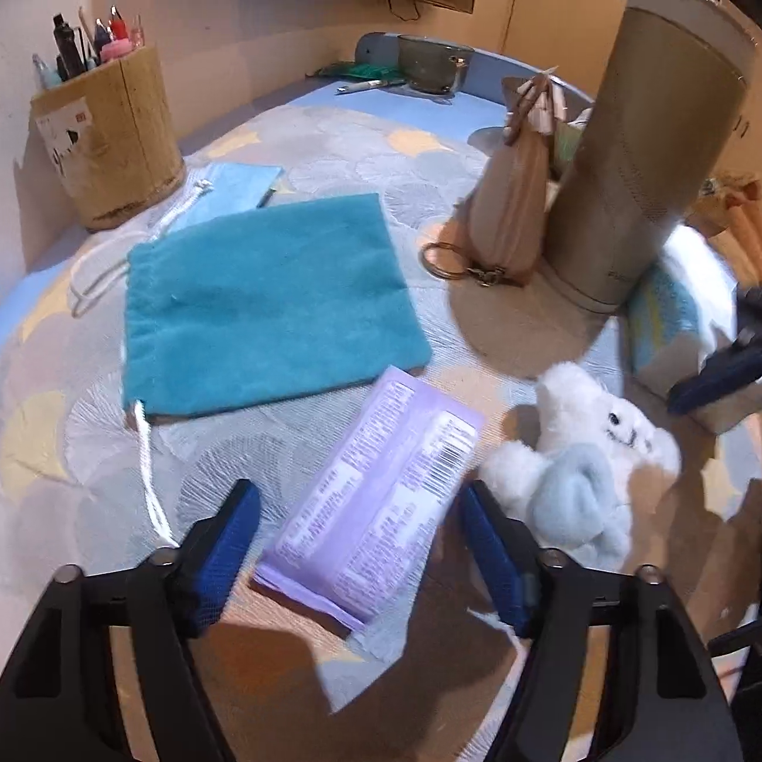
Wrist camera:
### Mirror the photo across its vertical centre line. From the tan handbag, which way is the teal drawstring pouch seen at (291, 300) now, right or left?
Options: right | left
right

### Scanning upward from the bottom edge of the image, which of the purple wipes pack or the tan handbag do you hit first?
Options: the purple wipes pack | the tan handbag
the purple wipes pack

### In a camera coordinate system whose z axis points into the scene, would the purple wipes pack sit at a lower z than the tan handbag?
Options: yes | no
yes

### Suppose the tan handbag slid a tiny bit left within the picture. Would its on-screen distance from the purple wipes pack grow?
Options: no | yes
no

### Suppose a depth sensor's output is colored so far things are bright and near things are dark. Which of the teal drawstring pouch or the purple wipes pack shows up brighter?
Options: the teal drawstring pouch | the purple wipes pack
the teal drawstring pouch

